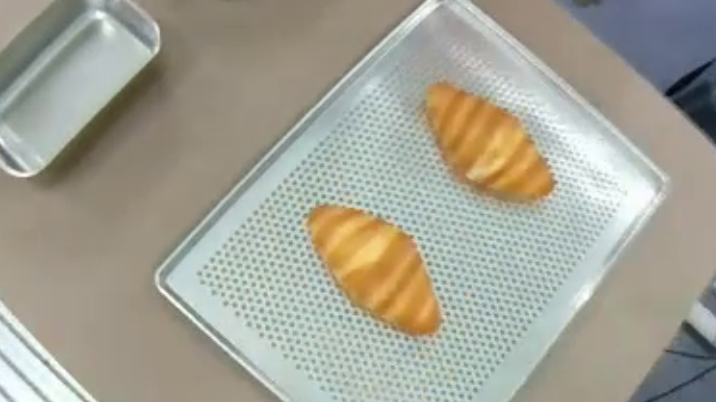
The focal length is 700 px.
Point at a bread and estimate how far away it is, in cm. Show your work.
Position in the image: (372, 256)
Edges: (317, 205), (438, 326)
Apparent span = √((438 - 317)² + (326 - 205)²) = 171 px
Physical span ≈ 14.6 cm
Depth = focal length · physical span / apparent span = 700 · 14.6 / 171 = 59.8 cm
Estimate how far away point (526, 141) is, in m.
0.615
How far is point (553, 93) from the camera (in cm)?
67.5
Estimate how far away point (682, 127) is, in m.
0.696
